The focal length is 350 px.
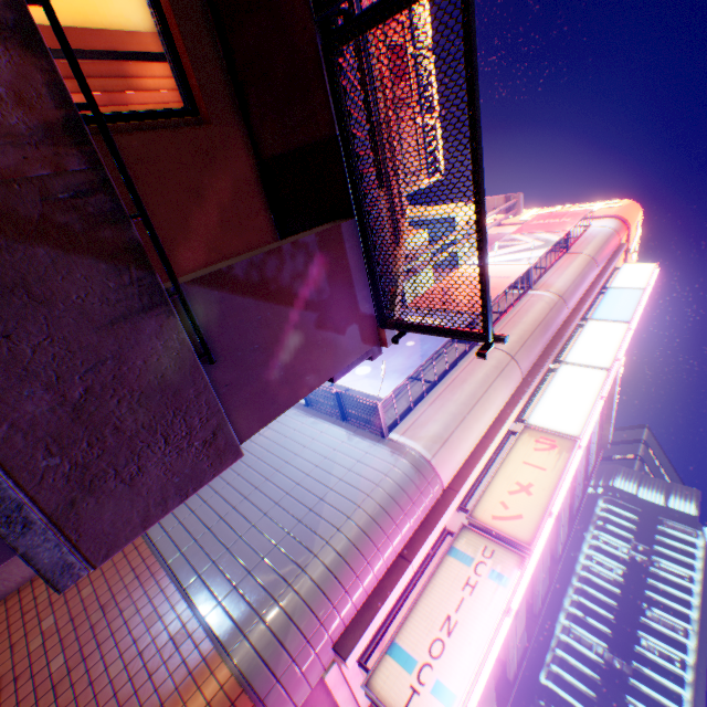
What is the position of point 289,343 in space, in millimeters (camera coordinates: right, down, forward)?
(-538, -89, 2994)

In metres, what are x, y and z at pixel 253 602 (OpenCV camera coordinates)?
(-1.51, 3.76, 5.33)

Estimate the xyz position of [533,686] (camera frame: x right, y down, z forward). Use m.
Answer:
(21.65, 40.16, 42.62)

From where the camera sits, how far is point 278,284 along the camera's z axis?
9.26 ft

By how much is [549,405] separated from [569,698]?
53.2m

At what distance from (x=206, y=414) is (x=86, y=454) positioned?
673 mm

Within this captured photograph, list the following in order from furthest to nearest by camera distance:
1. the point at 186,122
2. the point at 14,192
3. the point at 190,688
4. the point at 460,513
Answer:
the point at 460,513 → the point at 190,688 → the point at 186,122 → the point at 14,192

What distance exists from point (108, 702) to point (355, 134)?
7.41 m

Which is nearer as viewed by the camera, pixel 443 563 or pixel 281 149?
pixel 281 149

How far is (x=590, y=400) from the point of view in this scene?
991 centimetres

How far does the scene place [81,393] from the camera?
1.89 m

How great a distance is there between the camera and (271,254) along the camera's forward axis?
8.95 ft

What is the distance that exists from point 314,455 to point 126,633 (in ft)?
13.5

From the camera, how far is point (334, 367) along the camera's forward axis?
3.43 metres

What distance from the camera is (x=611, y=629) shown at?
150 ft

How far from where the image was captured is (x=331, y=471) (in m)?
7.35

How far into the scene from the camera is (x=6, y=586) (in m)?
6.38

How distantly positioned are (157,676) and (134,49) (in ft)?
23.9

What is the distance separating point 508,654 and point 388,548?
1266 centimetres

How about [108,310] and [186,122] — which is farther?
[186,122]

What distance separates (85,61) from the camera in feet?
10.3

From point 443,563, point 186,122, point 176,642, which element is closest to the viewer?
point 186,122
